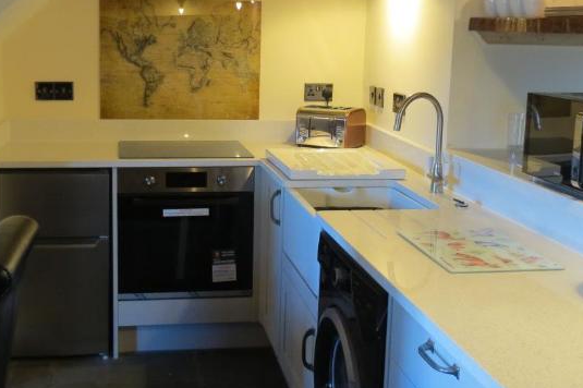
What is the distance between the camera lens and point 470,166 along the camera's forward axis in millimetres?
2747

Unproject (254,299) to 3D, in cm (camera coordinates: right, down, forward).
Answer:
(-17, 47, 350)

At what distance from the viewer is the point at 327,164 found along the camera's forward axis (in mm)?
3185

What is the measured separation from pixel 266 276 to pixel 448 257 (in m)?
1.48

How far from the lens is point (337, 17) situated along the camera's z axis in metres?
3.94

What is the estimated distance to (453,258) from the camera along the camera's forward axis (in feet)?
6.66

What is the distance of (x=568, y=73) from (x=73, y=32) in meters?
2.23

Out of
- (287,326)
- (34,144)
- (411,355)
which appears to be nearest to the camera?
(411,355)

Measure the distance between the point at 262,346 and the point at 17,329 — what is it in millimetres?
1082

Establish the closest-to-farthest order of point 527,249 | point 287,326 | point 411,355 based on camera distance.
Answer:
point 411,355 < point 527,249 < point 287,326

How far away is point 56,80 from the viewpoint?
367 centimetres

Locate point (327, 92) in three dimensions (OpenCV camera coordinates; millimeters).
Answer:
(186, -530, 4006)

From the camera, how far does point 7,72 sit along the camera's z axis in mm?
3615

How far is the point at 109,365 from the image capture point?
335 cm

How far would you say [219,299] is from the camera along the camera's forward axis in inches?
137

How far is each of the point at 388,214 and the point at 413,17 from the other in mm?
1132

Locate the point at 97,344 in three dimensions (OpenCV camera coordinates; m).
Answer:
(-0.85, 0.66, 3.39)

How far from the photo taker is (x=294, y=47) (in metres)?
3.92

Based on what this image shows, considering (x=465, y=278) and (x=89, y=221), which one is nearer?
(x=465, y=278)

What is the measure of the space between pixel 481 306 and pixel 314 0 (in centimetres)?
253

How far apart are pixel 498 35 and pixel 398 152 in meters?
0.75

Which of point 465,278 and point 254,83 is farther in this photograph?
point 254,83

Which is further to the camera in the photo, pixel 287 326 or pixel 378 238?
pixel 287 326
